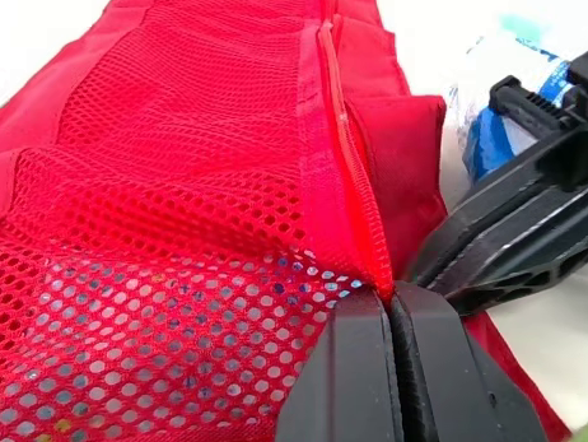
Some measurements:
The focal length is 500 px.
Taking depth into account, point (x=238, y=394) and point (x=448, y=1) are 36.3 cm apart.
Relative to the camera, point (x=495, y=335) sits at a depth of 13.7 cm.
The distance from the camera to point (x=228, y=352) comes out to 10.9 cm.
Point (x=448, y=1) sits deeper in the scene than point (x=10, y=27), by 7.8 cm.
Given point (x=238, y=394) and point (x=211, y=22), the farther one from the lens is point (x=211, y=22).
